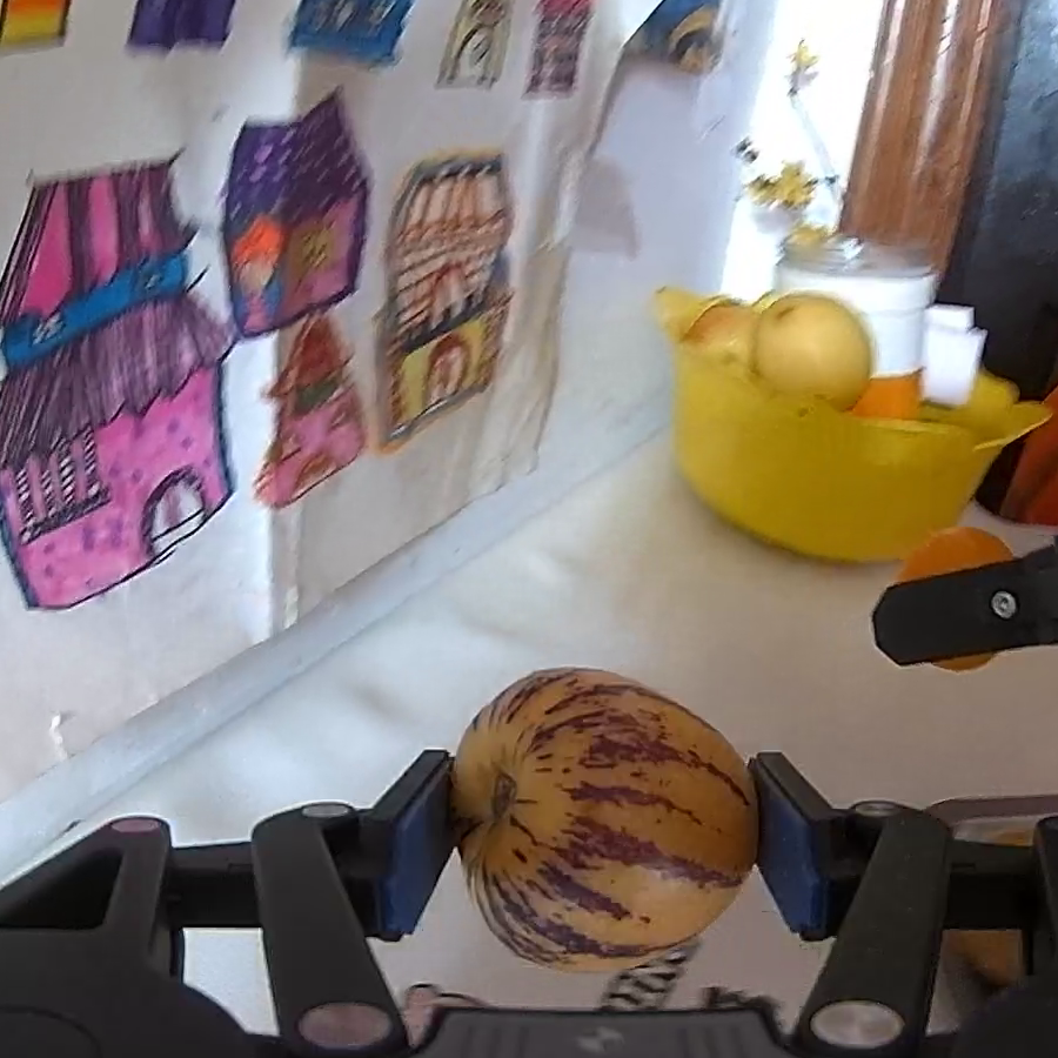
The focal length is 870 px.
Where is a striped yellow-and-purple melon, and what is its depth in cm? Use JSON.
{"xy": [608, 815], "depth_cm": 11.7}
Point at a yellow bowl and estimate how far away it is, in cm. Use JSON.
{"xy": [817, 481], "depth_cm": 40.2}
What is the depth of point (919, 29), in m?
0.440
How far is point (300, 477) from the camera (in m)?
0.260
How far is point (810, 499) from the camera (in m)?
0.411
